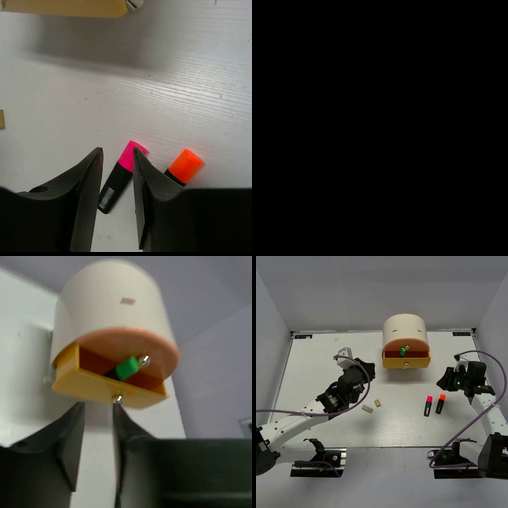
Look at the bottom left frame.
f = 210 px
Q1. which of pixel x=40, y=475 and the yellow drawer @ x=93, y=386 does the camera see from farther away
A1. Out of pixel x=40, y=475 and the yellow drawer @ x=93, y=386, the one further from the camera is the yellow drawer @ x=93, y=386.

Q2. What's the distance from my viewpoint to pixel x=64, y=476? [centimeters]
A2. Along the camera's viewing axis, pixel x=64, y=476 is 8.0 cm out.

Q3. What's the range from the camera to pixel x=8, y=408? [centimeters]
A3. The camera is separated from pixel x=8, y=408 by 35.9 cm.

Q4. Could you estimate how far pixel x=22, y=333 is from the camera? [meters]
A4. The depth of pixel x=22, y=333 is 0.442 m.

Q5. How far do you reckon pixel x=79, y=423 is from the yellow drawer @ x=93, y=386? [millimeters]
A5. Pixel x=79, y=423 and the yellow drawer @ x=93, y=386 are 220 mm apart.

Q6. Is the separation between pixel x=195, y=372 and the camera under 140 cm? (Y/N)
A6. Y

